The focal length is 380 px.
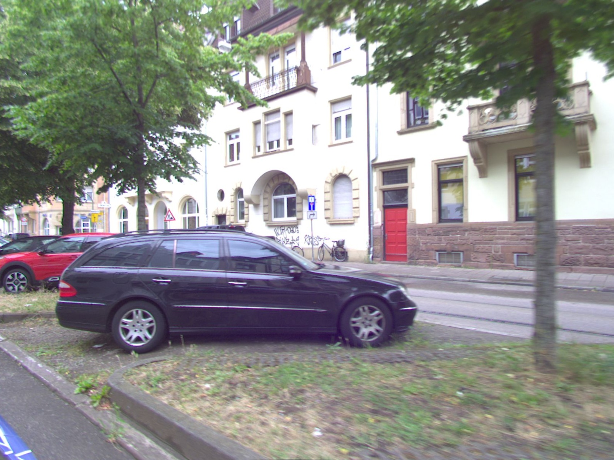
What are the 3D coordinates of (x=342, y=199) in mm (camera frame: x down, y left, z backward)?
(-1368, -1642, -17974)

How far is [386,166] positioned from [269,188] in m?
7.08

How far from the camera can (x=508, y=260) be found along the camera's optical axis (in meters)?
13.2

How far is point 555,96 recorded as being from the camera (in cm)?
319

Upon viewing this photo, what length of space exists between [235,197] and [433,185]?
1206 cm

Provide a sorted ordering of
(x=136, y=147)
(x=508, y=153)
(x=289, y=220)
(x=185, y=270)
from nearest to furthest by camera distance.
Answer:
(x=185, y=270) → (x=136, y=147) → (x=508, y=153) → (x=289, y=220)

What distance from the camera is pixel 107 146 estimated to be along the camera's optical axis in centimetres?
663

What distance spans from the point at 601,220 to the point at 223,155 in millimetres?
18611

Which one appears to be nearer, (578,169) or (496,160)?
(578,169)

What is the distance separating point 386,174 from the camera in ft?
55.8

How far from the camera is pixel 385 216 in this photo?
1647 centimetres

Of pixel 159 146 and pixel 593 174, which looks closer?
pixel 159 146

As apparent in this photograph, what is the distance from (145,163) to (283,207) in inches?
549

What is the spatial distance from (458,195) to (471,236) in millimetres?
1728

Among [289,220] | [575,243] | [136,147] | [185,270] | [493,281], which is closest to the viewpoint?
[185,270]

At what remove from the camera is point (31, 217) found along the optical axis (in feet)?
156

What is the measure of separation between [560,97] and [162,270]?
442 cm

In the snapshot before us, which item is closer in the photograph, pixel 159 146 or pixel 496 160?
pixel 159 146

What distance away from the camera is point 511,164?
13.3 meters

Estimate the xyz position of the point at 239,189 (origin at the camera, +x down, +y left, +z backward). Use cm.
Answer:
(-237, 403, -2265)

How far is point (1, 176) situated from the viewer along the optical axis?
11.5m

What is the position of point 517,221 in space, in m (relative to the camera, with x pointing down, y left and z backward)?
(-0.28, -7.06, -13.07)

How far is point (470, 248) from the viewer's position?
45.9 ft
